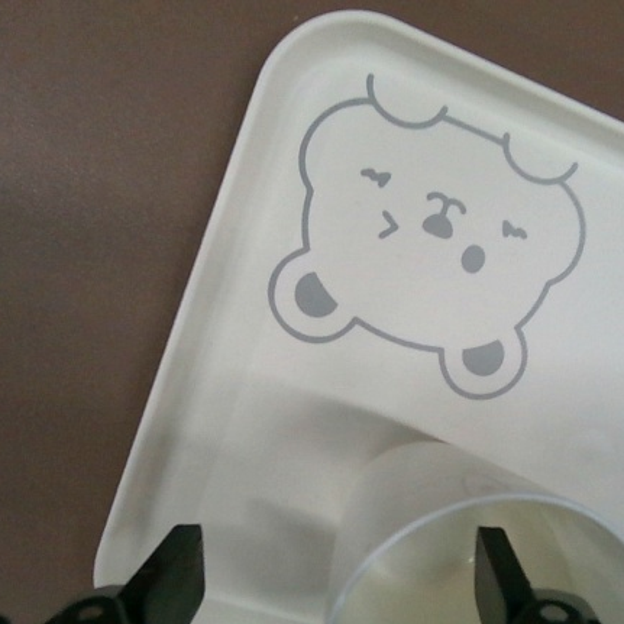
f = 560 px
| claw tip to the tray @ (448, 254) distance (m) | 0.106 |
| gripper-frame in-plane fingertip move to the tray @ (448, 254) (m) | right: 0.036, up: 0.093 |
